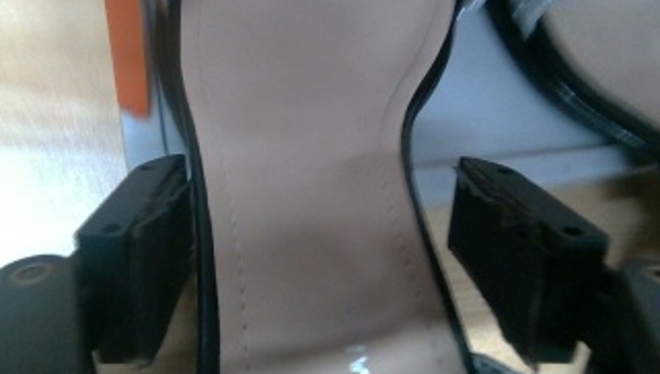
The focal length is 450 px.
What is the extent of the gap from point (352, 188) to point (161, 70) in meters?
0.055

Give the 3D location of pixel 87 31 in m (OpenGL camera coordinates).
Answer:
(-0.068, 0.043, -0.120)

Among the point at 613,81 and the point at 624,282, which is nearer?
the point at 624,282

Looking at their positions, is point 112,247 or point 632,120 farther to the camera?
point 632,120

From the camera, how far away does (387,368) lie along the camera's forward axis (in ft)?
0.251

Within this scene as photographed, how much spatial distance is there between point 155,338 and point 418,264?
0.052 meters

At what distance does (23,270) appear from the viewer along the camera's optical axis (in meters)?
0.064

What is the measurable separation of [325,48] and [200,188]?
0.055 meters

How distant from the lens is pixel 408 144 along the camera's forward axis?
11.0cm

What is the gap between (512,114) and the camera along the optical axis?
0.508 feet

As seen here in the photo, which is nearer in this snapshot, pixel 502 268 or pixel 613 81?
pixel 502 268

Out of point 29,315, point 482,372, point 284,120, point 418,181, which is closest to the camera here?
point 29,315

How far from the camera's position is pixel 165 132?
109 mm

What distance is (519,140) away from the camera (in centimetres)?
15.3

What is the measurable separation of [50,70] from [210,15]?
0.047 meters

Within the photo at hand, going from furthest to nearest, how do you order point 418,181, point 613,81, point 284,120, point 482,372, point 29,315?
point 613,81
point 418,181
point 284,120
point 482,372
point 29,315

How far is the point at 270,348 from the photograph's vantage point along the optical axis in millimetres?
74

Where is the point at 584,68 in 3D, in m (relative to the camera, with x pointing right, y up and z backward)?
(0.082, 0.038, -0.152)

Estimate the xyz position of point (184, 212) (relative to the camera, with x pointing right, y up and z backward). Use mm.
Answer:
(-28, -5, -84)

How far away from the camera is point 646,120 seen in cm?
15.1

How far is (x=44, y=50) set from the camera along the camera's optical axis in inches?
4.49

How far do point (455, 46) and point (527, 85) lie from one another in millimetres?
30

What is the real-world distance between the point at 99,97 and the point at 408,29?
86mm
